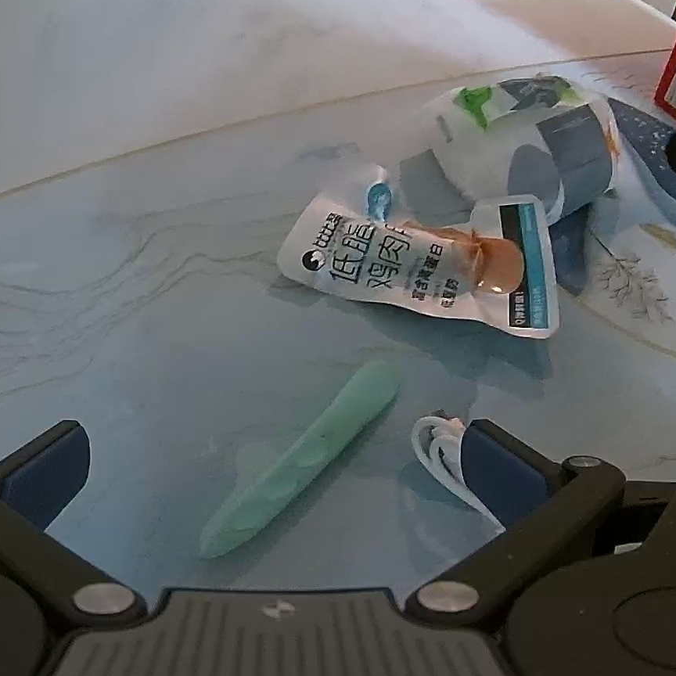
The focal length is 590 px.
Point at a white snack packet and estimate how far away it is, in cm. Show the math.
Position in the image: (341, 249)
Edge pixels: (300, 217), (554, 272)
Size in the image = √((554 − 300)² + (272 − 217)²) = 260 px
Actual size ≈ 11.3 cm
Distance from the camera = focal length × actual size ÷ size in the image = 590 × 11.3 ÷ 260 = 25.6 cm
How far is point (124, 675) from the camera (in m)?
0.05
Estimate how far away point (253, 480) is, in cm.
18.8
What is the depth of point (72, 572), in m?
0.06
